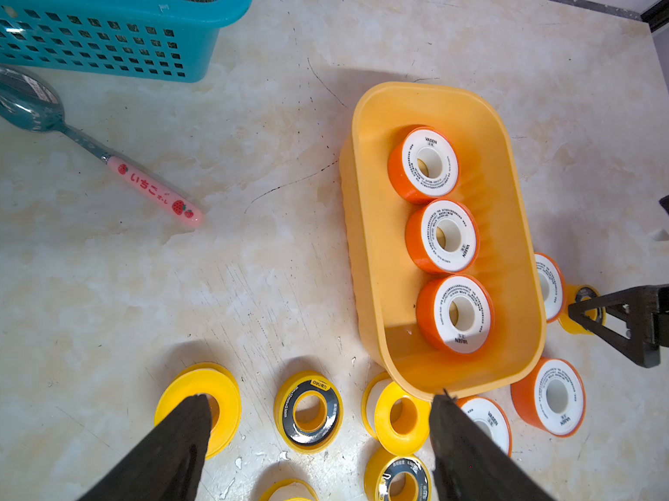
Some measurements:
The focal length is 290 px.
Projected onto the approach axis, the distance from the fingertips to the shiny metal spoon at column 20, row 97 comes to 17 cm.
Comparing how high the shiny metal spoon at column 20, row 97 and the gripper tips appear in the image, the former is higher.
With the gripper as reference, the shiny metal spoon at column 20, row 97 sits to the left.
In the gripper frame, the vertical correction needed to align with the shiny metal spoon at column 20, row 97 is 9 cm up.
